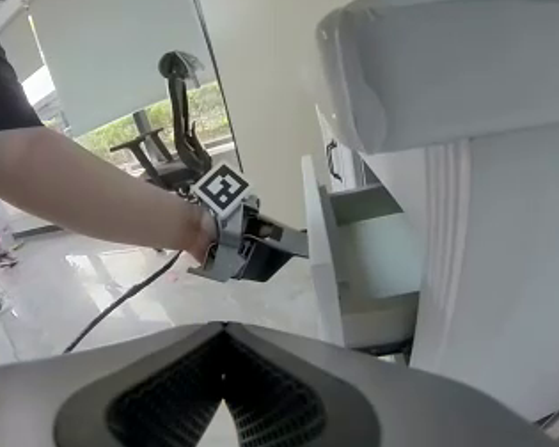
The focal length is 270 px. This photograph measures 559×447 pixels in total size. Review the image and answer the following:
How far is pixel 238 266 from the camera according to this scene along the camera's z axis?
0.358 meters

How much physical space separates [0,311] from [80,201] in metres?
2.271

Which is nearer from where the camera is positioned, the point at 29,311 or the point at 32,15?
the point at 29,311

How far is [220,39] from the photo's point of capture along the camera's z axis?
3.852 ft

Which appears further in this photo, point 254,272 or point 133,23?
point 133,23

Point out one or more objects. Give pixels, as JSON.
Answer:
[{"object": "drawer", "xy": [370, 252]}]

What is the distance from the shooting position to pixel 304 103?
124.2 centimetres

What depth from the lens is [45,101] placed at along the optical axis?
206.1 cm

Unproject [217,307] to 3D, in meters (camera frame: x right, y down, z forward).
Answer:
(-0.272, 0.388, 1.179)

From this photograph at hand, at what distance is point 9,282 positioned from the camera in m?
1.737

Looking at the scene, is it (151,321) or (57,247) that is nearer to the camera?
(151,321)

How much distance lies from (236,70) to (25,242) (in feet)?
12.159

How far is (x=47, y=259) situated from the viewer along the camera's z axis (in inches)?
81.89

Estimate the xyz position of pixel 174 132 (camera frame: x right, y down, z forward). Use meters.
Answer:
(-0.642, -0.567, 1.508)

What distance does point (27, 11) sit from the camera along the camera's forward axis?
1.486 metres

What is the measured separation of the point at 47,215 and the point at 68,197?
36 mm

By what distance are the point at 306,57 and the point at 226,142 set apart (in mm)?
1296

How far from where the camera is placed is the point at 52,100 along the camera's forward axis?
80.94 inches
